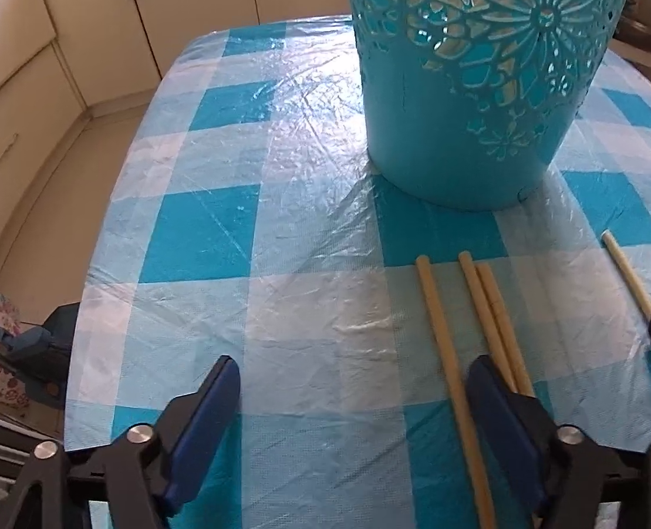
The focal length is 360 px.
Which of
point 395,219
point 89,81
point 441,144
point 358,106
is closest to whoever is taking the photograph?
point 441,144

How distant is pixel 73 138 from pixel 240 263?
1.338m

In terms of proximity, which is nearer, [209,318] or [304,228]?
[209,318]

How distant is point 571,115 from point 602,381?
0.108 metres

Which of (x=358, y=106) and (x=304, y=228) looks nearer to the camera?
(x=304, y=228)

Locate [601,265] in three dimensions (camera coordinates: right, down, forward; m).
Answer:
(0.128, 0.000, 0.132)

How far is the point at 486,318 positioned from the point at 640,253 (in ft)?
0.340

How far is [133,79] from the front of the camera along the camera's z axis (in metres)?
0.978

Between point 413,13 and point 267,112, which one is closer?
point 413,13

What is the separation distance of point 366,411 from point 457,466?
0.036 m

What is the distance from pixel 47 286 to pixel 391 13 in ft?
3.121

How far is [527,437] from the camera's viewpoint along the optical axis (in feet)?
0.224

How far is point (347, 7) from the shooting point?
788 millimetres

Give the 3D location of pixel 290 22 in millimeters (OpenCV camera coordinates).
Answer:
(-38, -234, 293)

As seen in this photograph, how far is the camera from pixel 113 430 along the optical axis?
112 millimetres

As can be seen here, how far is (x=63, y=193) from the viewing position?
2.914ft

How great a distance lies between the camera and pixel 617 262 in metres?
0.130

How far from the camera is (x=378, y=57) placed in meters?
0.118

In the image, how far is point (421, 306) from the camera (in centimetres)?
13.2

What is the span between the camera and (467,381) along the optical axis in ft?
0.361

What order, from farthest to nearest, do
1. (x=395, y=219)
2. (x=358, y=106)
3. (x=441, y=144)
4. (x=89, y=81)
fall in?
(x=89, y=81) → (x=358, y=106) → (x=395, y=219) → (x=441, y=144)

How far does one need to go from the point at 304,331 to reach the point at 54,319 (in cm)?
77.6

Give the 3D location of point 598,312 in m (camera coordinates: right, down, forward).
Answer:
(0.114, 0.020, 0.119)
